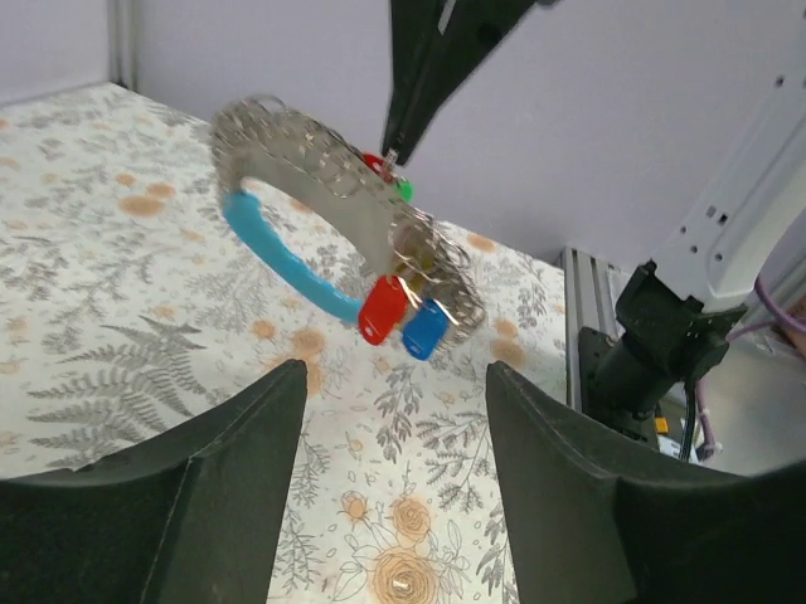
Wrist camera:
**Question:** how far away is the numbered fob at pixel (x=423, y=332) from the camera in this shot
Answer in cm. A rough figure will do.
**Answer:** Somewhere near 25 cm.

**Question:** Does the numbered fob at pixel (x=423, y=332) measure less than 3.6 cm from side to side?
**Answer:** Yes

